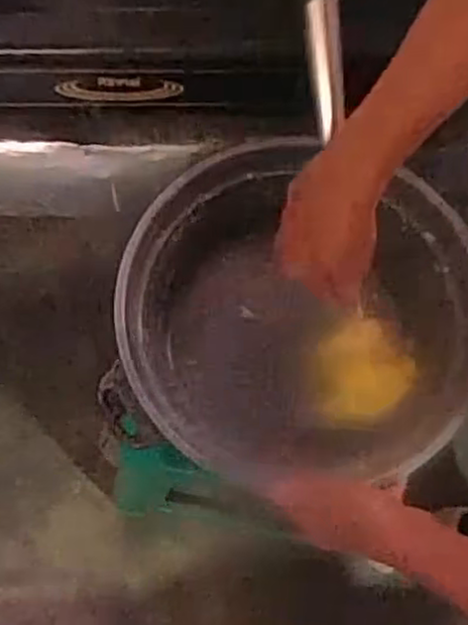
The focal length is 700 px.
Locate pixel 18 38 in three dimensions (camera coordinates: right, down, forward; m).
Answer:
(-0.209, -0.262, 0.698)

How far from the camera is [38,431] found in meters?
1.13

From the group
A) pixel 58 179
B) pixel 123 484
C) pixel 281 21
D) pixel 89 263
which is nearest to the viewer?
pixel 281 21

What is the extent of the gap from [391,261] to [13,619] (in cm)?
77.6

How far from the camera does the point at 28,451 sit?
111.3 centimetres

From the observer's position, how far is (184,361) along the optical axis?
678 mm

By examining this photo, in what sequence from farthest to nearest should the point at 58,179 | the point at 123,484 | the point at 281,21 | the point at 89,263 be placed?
the point at 89,263, the point at 123,484, the point at 58,179, the point at 281,21

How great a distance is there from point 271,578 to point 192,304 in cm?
60.3

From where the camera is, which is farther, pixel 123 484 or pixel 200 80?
pixel 123 484

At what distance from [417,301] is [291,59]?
10.51 inches

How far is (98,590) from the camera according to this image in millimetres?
1027

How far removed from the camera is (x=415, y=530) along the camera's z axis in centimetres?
47.3

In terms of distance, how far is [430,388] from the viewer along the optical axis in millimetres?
659

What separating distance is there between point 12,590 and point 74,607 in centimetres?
9.9

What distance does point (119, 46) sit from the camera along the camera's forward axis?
69.5 centimetres

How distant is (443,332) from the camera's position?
0.67m

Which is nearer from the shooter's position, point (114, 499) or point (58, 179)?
point (58, 179)

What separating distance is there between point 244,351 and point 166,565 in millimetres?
525

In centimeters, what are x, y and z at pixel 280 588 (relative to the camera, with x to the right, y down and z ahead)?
(7.6, 44.9, 110.4)

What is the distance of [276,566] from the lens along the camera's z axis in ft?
3.63

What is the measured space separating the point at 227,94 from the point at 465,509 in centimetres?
69.1

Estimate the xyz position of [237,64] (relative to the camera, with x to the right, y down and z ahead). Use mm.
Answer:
(2, -240, 724)

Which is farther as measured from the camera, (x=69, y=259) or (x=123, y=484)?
(x=69, y=259)
